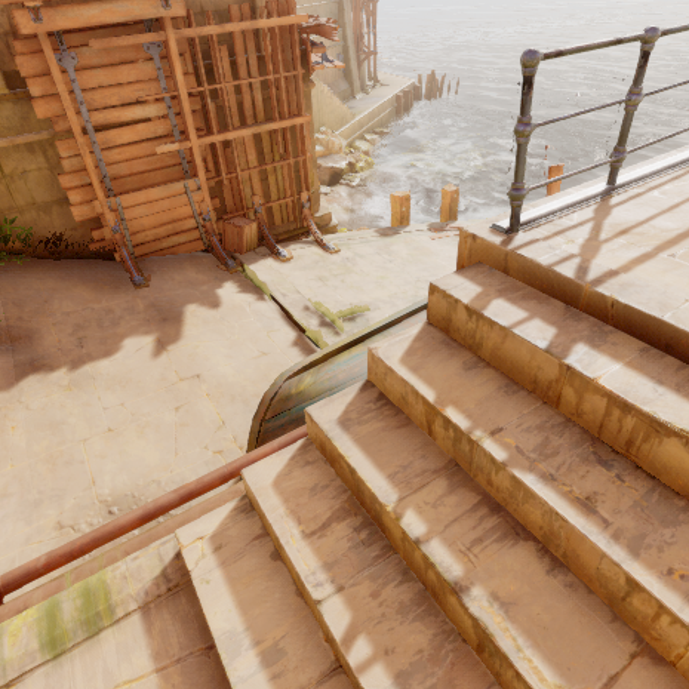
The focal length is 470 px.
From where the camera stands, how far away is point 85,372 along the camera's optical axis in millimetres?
6958

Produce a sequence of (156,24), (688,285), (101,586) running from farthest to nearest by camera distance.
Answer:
(156,24)
(101,586)
(688,285)

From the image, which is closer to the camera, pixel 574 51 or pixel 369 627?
pixel 369 627

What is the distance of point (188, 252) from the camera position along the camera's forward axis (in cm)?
1037

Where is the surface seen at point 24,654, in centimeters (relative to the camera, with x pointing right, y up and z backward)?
(-169, -163, -247)

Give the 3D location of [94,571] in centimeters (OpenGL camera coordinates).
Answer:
(-190, -170, -354)

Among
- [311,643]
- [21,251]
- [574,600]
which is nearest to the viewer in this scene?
[574,600]

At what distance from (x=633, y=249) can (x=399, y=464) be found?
1.84 m

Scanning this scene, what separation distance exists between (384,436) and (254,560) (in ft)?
3.26

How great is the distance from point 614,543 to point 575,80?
5025cm

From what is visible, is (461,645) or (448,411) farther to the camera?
(448,411)

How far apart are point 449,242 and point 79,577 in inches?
443

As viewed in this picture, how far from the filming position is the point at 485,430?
2366 millimetres

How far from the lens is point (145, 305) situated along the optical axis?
8366mm

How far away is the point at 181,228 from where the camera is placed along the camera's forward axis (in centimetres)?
1000

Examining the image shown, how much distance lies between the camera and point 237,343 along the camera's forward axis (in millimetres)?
7716

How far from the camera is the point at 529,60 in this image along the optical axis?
8.17ft

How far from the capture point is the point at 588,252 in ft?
9.22

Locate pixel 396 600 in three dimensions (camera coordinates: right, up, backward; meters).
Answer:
(0.23, -1.18, -2.24)

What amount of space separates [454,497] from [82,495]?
15.5 feet

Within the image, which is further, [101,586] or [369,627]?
[101,586]

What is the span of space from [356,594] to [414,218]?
18782mm

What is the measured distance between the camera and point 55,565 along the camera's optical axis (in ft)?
12.4
